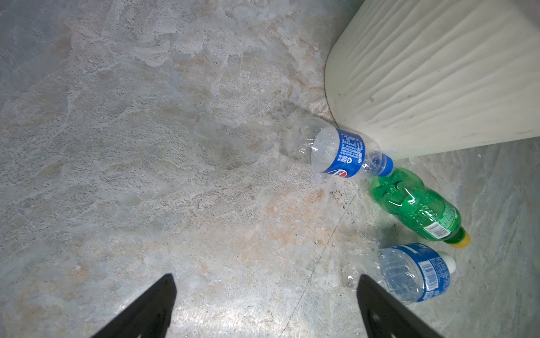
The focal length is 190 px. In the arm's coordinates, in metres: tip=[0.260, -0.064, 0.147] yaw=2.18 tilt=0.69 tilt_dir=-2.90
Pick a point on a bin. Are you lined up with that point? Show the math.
Bin: pixel (438, 73)
Spot straight below the gripper: (230, 240)
Offset right in the picture ≈ 0.156 m
Offset up in the picture ≈ 0.140 m
Picture right, in the arm's axes = (cos(yaw), sin(yaw)) = (cos(2.18), sin(2.18)) = (-0.572, 0.820)
Picture up, in the arm's axes = (-sin(yaw), cos(yaw)) = (-0.820, -0.572)
Move = offset right × picture right + offset up × picture up = 0.156 × (-0.572, 0.820) + 0.140 × (-0.820, -0.572) = (-0.204, 0.048) m
New position = tip + move = (0.260, -0.064) + (-0.204, 0.048) = (0.056, -0.016) m
Distance to move = √((-0.204)² + 0.048²) = 0.210 m
Lined up (within 0.02 m)? 0.210 ≥ 0.02, so no
